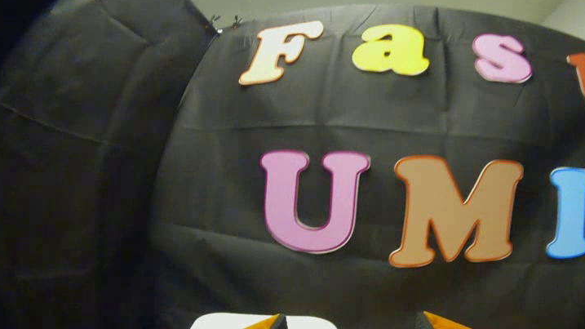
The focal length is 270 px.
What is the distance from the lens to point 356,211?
602 millimetres

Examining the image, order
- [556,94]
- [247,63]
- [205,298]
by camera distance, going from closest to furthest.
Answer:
[556,94] < [205,298] < [247,63]

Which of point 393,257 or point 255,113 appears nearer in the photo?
point 393,257

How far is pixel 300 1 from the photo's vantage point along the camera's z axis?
4.923 feet

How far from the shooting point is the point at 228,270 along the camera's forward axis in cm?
70.0

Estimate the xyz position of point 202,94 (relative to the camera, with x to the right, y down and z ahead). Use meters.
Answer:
(-0.340, -0.294, 0.885)

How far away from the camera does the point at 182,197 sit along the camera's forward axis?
2.569ft

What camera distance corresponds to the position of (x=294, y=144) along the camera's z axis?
0.71 metres

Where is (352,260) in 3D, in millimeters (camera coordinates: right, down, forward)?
(141, 268, 585)

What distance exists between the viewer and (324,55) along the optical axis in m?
0.75

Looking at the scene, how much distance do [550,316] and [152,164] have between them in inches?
51.74

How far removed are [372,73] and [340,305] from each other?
73.3 centimetres

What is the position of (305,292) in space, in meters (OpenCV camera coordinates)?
(0.019, 0.387, 0.615)

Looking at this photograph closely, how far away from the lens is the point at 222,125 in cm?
82.0

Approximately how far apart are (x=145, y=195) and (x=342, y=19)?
932mm

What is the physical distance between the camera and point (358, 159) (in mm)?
622

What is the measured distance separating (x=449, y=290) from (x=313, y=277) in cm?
35.8

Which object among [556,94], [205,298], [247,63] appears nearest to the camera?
[556,94]

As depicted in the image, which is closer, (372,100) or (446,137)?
(446,137)

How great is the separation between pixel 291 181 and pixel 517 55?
79.7 centimetres

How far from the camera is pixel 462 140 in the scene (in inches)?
20.36

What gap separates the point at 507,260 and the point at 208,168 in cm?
89.0

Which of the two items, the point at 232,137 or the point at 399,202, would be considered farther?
the point at 232,137
